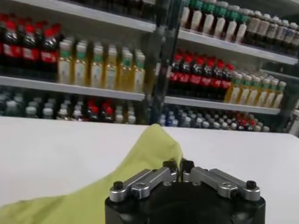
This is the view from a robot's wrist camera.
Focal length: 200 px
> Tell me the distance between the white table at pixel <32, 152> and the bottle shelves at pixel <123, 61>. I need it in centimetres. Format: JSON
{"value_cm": 72.8}
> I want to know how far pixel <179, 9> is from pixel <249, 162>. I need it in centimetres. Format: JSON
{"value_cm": 70.3}
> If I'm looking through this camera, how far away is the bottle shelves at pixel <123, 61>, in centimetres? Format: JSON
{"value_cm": 105.4}
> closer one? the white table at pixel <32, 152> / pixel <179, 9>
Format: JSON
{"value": "white table at pixel <32, 152>"}
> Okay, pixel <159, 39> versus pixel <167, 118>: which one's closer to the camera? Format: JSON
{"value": "pixel <159, 39>"}
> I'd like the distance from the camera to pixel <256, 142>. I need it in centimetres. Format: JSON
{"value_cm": 65.6}
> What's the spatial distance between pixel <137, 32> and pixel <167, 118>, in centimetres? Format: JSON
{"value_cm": 57.2}
